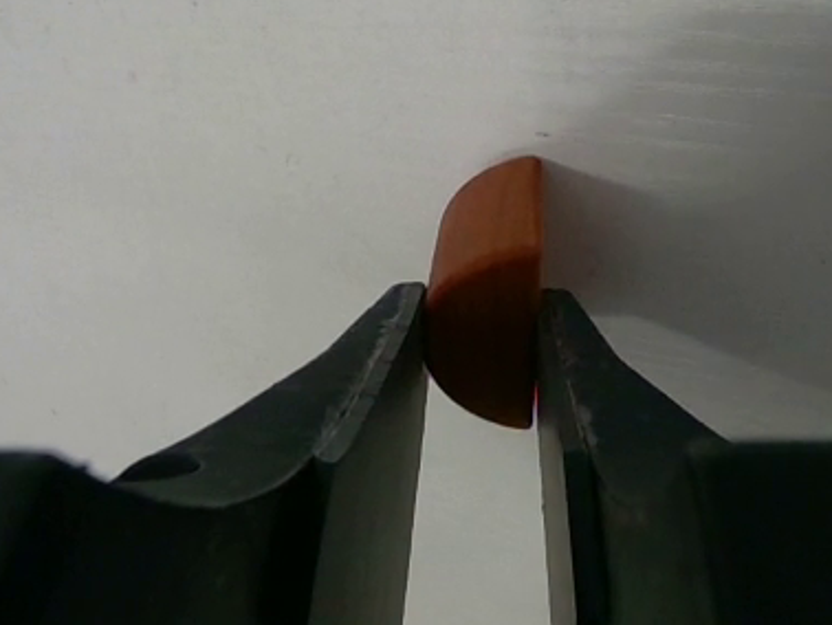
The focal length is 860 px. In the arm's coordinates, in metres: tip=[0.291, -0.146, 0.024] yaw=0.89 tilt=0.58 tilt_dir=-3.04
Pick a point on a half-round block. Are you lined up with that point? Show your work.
Half-round block: pixel (487, 293)
Going straight down, the gripper lands at: (485, 306)
Error right in the picture ≈ 0.006 m
Error up in the picture ≈ 0.011 m
Picture right, in the arm's axes = (cos(yaw), sin(yaw)) = (cos(0.89), sin(0.89)) = (0.629, 0.777)
Picture up, in the arm's axes = (-sin(yaw), cos(yaw)) = (-0.777, 0.629)
Move = error right * picture right + error up * picture up = 0.006 * (0.629, 0.777) + 0.011 * (-0.777, 0.629) = (-0.005, 0.012) m
Target = tip + move = (0.291, -0.146) + (-0.005, 0.012) = (0.286, -0.134) m
Distance to move = sqrt((-0.005)^2 + 0.012^2) = 0.013 m
Lined up (within 0.02 m)? 0.013 < 0.02, so yes
